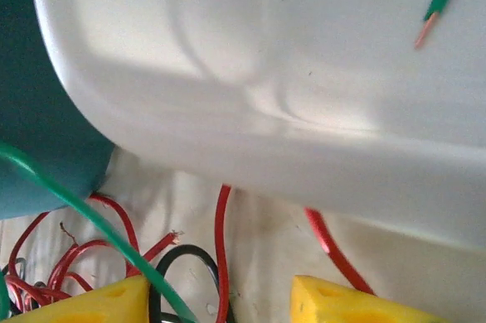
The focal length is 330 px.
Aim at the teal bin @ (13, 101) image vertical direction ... up
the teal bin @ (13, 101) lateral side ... left
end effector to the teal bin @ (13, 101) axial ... 5.0 cm
